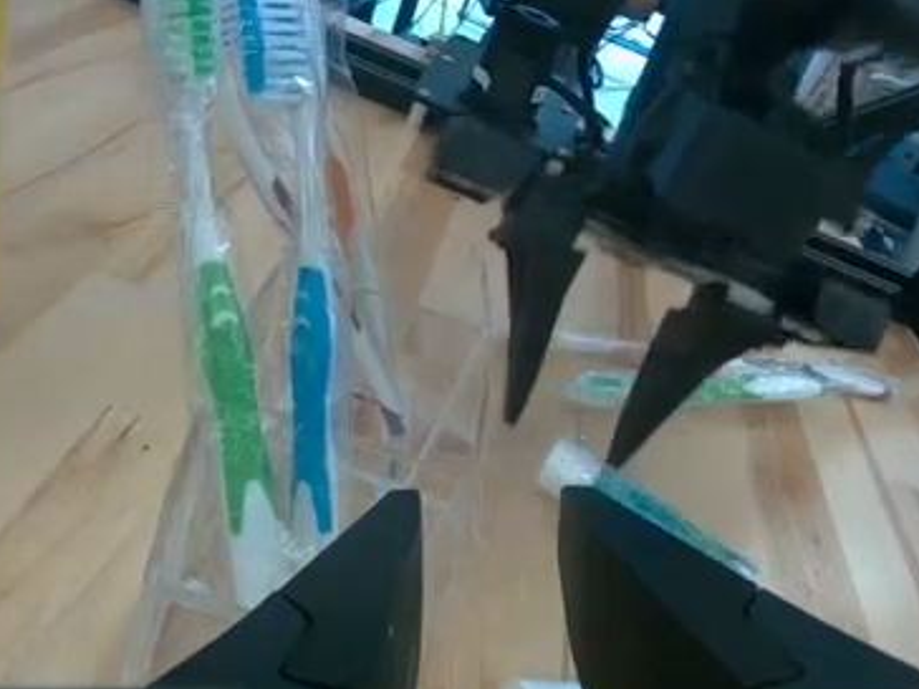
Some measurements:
Do you need to move left to be aligned with the toothbrush at x=185, y=41?
A) Yes
B) No
A) Yes
how far forward must the claw go to be level with the toothbrush at x=185, y=41
A) 1.6 inches
B) 2.9 inches
B) 2.9 inches
